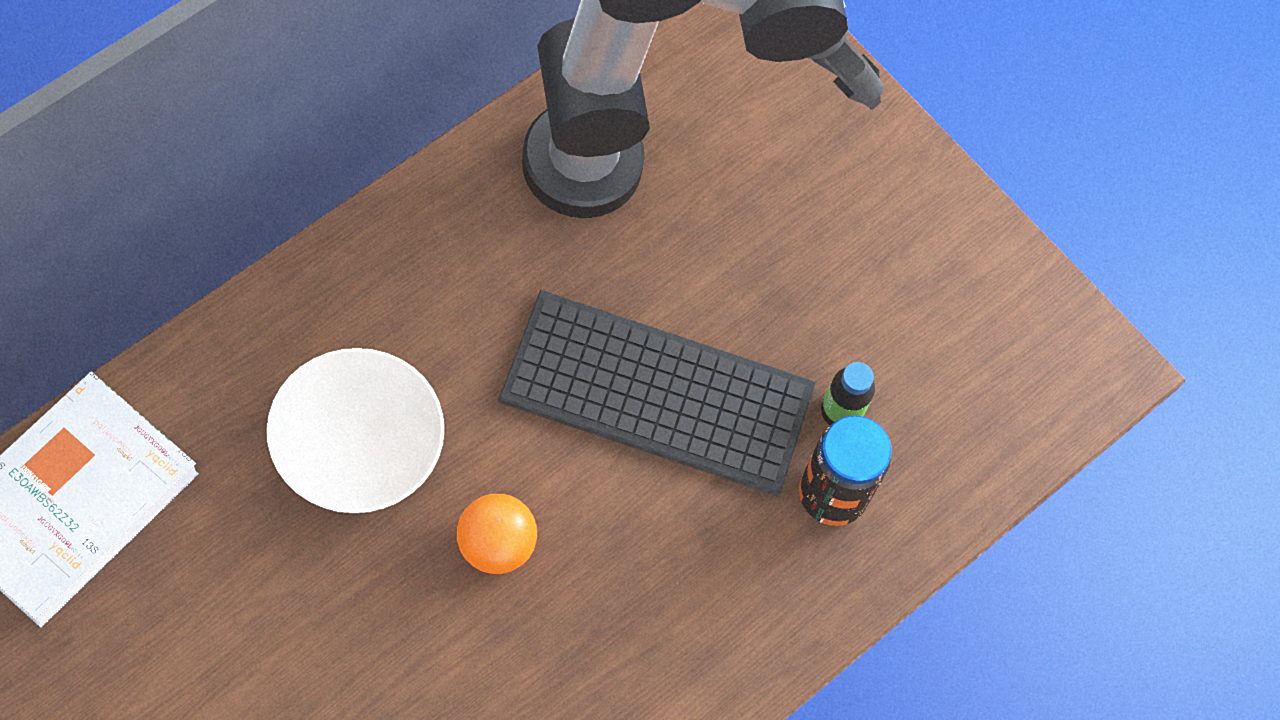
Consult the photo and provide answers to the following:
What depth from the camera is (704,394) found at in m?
2.207

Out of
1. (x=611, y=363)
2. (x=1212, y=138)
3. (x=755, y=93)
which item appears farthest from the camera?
(x=1212, y=138)

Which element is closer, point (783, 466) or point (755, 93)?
point (783, 466)

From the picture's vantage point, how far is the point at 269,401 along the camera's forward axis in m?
2.179

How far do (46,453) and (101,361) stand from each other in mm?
461

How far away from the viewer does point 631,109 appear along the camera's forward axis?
2.109m

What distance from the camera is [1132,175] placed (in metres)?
3.372

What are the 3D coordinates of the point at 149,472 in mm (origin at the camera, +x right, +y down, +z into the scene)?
(-478, 110, 2106)

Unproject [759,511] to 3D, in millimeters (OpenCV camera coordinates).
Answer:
(121, 153, 2181)

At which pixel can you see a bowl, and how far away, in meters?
[355,430], 2.171 meters

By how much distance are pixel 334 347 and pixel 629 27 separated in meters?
0.473

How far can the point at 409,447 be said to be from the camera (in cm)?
216.3

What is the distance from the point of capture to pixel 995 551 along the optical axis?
10.198 ft

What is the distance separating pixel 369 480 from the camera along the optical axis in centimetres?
215.2

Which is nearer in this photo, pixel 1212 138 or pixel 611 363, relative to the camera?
pixel 611 363

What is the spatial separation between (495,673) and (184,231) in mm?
679

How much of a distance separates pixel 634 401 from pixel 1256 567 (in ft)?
4.350

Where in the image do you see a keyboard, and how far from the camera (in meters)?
(658, 392), 2.203 meters

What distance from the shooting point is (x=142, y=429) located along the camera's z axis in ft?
6.965
